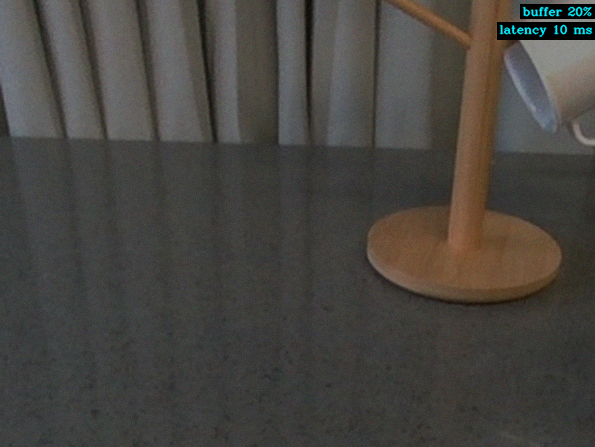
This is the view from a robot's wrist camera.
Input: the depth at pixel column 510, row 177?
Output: around 68.7 centimetres
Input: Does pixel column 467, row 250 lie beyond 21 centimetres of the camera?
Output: yes
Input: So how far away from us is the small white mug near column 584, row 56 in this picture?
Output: around 44.9 centimetres
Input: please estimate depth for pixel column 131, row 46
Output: around 71.7 centimetres
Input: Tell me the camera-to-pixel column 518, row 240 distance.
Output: around 53.0 centimetres
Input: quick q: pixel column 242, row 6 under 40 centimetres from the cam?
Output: no
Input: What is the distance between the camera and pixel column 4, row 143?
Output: around 74.9 centimetres
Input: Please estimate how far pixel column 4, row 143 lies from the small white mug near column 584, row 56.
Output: around 52.3 centimetres
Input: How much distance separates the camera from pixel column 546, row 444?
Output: around 35.2 centimetres
